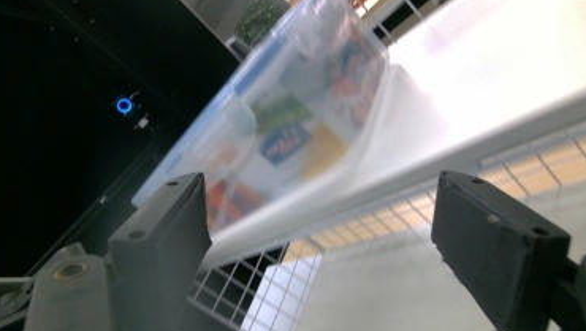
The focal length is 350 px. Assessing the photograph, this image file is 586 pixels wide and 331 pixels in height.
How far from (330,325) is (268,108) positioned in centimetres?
31.9

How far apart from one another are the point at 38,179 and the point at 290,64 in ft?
4.514

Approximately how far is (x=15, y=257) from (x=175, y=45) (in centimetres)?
91.4

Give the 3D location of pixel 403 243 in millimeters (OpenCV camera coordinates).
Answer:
(123, 87, 384)

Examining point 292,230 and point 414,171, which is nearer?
point 414,171

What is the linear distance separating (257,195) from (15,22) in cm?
161.2

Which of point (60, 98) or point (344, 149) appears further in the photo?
point (60, 98)

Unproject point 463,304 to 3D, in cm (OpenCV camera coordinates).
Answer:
(14.0, 11.5, 28.0)

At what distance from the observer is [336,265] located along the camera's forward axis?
45.9cm

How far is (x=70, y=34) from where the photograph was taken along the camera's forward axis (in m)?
1.383

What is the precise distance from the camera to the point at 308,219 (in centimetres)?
17.6

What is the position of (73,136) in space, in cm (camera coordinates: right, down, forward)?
(-84.6, -11.0, 131.8)

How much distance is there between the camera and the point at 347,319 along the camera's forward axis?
1.228 ft

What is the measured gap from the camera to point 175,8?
50.13 inches

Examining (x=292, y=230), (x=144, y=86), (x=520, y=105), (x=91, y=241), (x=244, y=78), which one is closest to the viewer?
(x=520, y=105)

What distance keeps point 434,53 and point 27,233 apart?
4.433 feet

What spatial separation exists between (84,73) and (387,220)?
145.6 cm

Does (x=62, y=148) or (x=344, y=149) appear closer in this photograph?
(x=344, y=149)

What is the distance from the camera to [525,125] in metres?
0.103

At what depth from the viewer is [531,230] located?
65 mm

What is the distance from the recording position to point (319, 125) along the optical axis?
0.159 meters

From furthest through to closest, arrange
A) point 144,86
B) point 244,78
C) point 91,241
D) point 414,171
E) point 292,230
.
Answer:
point 144,86 → point 91,241 → point 292,230 → point 244,78 → point 414,171

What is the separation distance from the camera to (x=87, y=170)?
1.301 m
